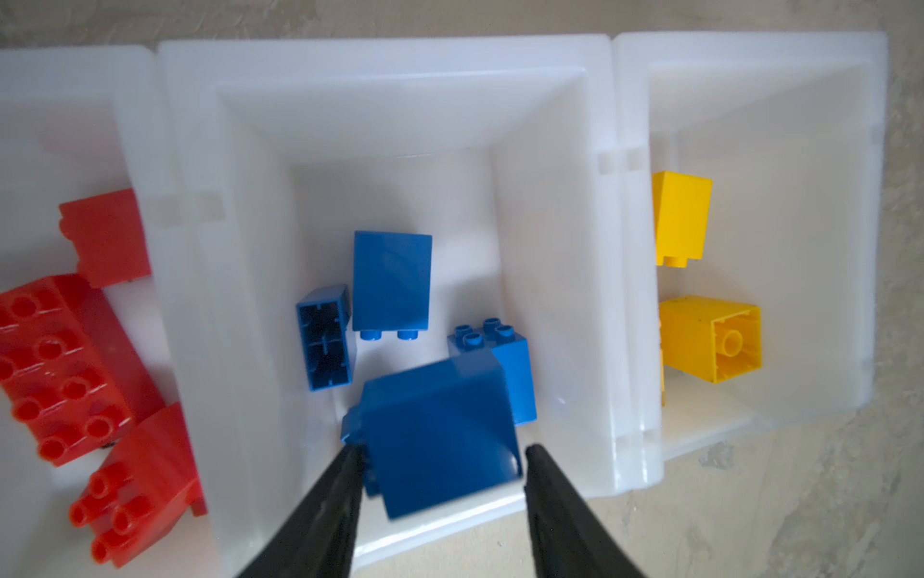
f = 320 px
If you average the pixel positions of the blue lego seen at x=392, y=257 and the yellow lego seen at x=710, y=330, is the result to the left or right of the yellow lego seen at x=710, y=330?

Left

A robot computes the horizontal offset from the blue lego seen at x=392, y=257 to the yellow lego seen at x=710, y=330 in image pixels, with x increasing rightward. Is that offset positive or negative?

Positive

